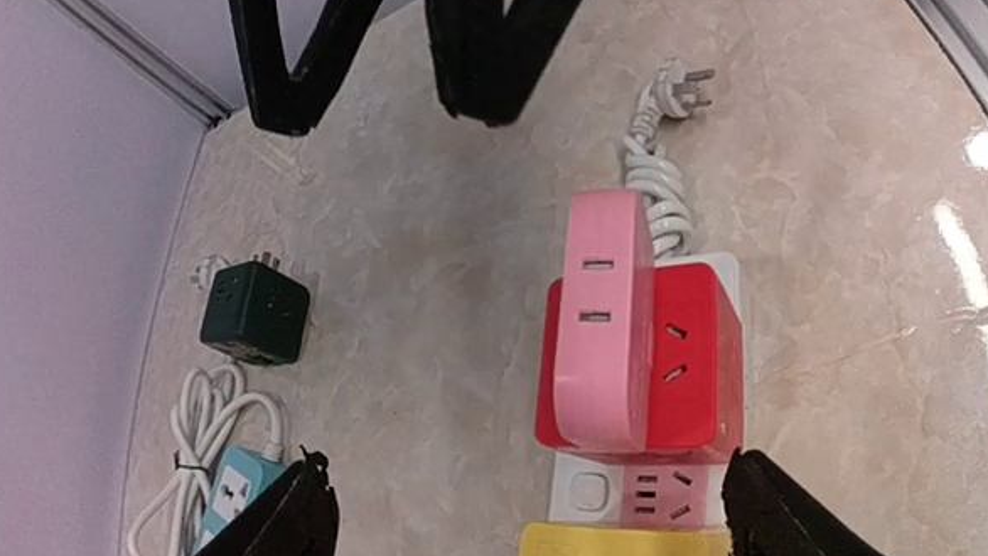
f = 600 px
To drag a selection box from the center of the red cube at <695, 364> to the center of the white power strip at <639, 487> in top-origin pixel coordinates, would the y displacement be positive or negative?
Positive
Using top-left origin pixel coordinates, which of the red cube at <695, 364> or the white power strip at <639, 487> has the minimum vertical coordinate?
The red cube
